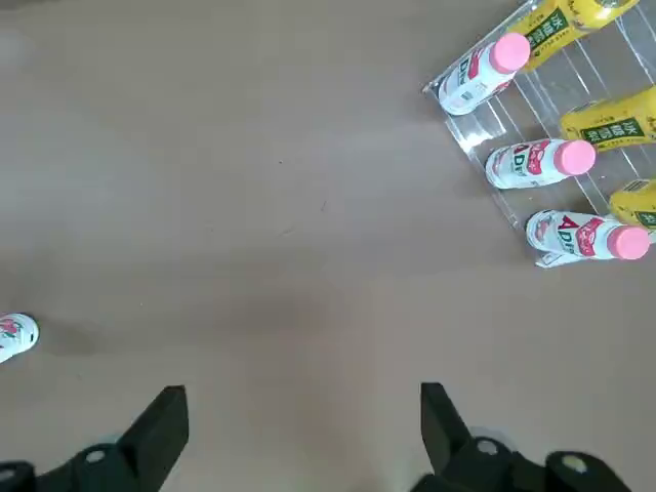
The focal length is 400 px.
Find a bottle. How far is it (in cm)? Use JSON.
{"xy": [486, 71], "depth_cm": 45.6}
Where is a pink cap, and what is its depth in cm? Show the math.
Location: (510, 51)
Edges: (510, 33), (510, 73)
Size in the image = 73 - 33 = 40 px
Real size ≈ 4.1 cm
Distance = focal length × real size / size in the image = 400 × 4.1 / 40 = 41.0 cm
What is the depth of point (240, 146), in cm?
63.3
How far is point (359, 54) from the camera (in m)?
0.61
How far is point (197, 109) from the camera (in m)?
0.62
